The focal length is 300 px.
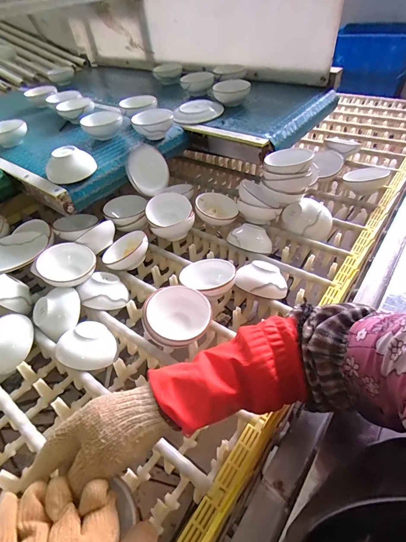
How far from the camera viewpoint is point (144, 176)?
774 mm

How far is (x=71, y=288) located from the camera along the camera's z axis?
1.968 feet

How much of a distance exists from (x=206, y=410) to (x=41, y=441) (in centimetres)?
28.0

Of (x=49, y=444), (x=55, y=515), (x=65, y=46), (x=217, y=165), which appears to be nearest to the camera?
(x=55, y=515)

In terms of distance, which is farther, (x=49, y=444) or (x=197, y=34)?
(x=197, y=34)

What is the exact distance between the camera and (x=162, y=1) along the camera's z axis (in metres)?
1.079

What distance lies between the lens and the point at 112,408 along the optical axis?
31.7 cm

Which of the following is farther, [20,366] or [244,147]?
[244,147]

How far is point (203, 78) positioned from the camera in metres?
0.953

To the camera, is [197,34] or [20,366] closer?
[20,366]

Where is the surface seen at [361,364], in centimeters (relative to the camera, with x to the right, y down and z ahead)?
(14.3, 8.4, 26.8)

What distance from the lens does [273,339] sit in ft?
1.123

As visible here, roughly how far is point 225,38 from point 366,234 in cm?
89.6

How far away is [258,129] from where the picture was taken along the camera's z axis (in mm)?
760

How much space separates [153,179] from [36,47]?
137.1cm

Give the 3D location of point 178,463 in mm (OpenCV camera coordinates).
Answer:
(-33, 254, 394)

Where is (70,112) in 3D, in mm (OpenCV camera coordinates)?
(-396, -473, 890)

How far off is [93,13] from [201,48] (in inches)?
20.50

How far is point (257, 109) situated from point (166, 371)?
2.604 feet

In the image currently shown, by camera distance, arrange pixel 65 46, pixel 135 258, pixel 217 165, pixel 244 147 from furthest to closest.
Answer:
pixel 65 46 > pixel 217 165 > pixel 244 147 > pixel 135 258

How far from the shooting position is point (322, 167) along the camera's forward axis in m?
0.874

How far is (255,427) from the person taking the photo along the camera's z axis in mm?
415

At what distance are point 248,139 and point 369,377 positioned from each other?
62.9cm
